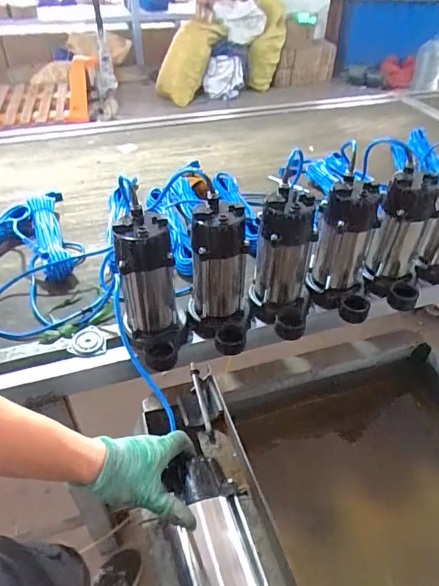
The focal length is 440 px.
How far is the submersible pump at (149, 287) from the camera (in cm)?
73.5
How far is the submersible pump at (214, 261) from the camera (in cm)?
76.2
